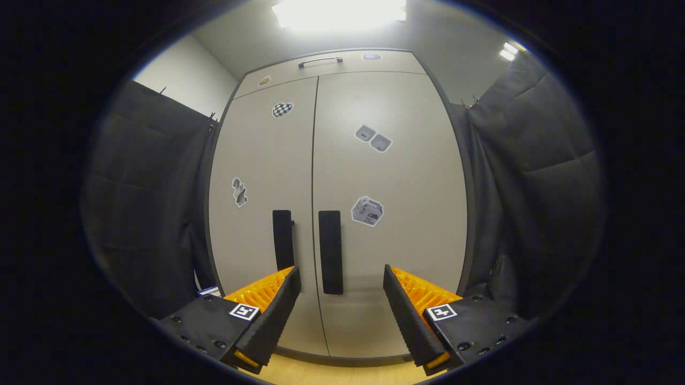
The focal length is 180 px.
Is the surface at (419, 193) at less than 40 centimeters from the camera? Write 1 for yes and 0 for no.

1

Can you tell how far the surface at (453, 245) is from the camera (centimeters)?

23

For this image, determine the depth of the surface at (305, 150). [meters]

0.28

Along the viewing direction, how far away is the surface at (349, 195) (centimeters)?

26

